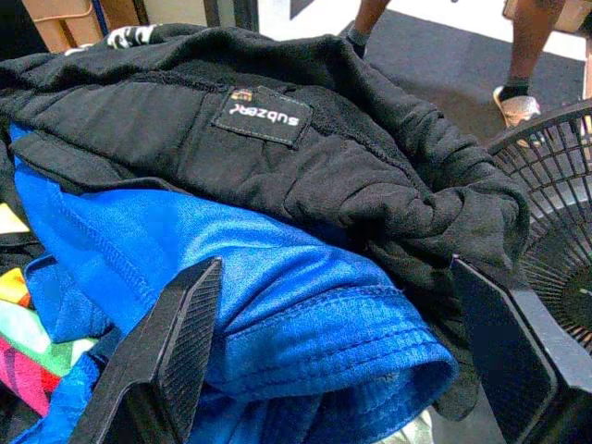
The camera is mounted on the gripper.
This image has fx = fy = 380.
How much further from the camera does the surface at (190, 240) appear to be than the surface at (565, 402)? In metres, please. Roughly is fine.
About 0.06 meters.
Estimate the distance that separates the surface at (196, 400) and the surface at (108, 106). In metres, please. Roughly is fine.
About 0.17 meters.
Determine whether the surface at (559, 247) or the surface at (108, 106) is closer to the camera.
The surface at (108, 106).
Need the closer of the surface at (22, 30) and the surface at (196, 400) to the camera.
The surface at (196, 400).
What's the distance from my viewpoint to the surface at (560, 309)? In metres, please. Roughly is fine.
About 0.34 meters.
